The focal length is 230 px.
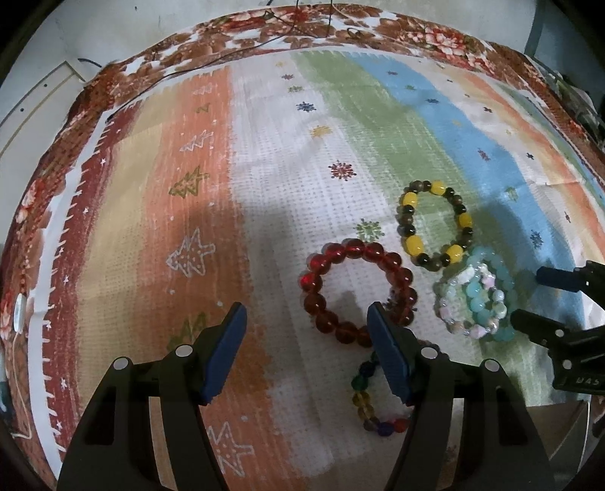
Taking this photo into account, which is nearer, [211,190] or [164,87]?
[211,190]

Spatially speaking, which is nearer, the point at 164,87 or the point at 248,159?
the point at 248,159

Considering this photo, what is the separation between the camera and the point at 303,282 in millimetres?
143

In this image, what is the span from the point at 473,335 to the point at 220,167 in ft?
0.80

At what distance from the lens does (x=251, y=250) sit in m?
0.16

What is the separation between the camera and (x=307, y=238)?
0.16m

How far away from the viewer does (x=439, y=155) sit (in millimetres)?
202

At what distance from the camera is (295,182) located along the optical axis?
0.18m

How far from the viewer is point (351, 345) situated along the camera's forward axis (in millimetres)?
127

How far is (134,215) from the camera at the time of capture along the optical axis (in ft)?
0.57

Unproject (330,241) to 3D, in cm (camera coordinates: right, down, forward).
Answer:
(1.7, -0.5, 15.8)

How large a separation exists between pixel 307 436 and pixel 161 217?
0.643ft

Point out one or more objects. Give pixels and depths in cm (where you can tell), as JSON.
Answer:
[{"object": "multicolour bead bracelet", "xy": [373, 400]}, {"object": "striped cloth", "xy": [264, 159], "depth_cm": 19.5}, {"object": "red bead bracelet", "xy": [357, 292]}]

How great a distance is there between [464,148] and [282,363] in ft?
0.93

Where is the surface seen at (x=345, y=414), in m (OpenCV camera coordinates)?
(0.022, 0.094, 0.107)

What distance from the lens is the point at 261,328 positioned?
0.433ft

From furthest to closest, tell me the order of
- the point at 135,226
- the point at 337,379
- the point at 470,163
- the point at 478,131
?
the point at 478,131 → the point at 470,163 → the point at 135,226 → the point at 337,379

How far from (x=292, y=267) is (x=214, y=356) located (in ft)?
0.28
